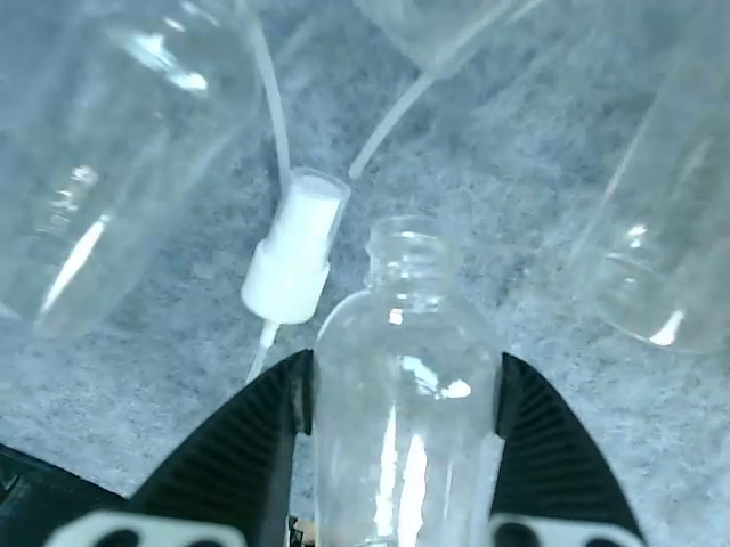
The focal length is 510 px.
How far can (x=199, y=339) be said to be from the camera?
0.177 metres

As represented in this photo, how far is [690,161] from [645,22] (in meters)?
0.038

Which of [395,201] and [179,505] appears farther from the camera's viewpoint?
[395,201]

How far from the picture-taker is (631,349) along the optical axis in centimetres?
16.6

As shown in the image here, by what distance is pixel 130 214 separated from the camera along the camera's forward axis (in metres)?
0.153

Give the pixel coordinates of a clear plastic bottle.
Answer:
(405, 480)

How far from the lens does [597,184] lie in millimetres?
139

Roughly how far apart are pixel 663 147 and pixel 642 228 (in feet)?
0.075

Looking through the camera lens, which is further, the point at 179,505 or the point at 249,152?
the point at 249,152

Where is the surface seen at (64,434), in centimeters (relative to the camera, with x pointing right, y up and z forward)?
(-12.8, -6.6, 21.0)

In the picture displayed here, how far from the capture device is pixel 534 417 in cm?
10.4

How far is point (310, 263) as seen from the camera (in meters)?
0.140

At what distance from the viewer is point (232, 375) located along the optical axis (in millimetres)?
186

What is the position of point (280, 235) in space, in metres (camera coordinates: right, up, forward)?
(-0.027, 0.011, 0.141)

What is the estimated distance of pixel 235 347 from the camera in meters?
0.178

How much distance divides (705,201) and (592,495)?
94mm

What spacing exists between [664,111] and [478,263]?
0.201 ft
